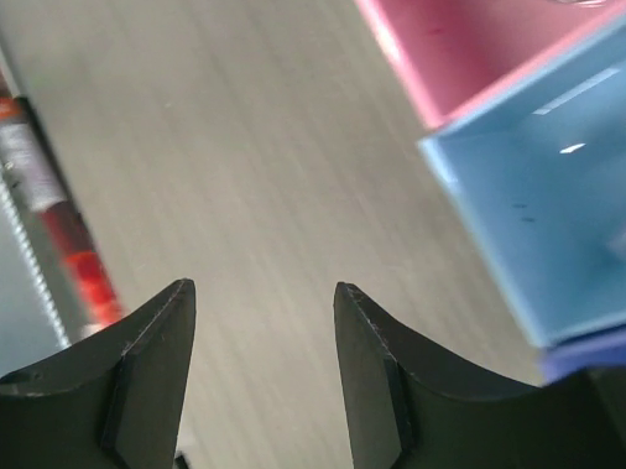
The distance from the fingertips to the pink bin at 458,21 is 150 mm.
